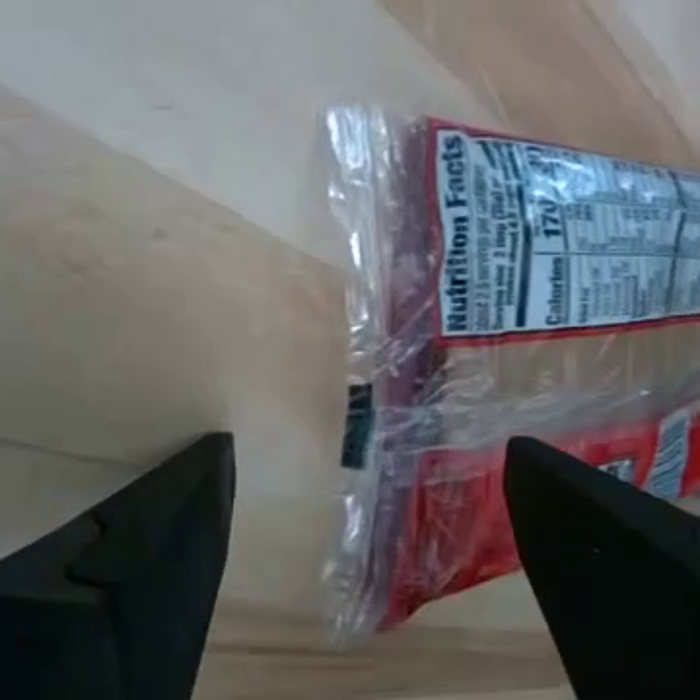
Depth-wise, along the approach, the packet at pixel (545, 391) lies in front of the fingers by 1.4 in.
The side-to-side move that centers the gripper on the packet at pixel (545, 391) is 1.7 in to the right.
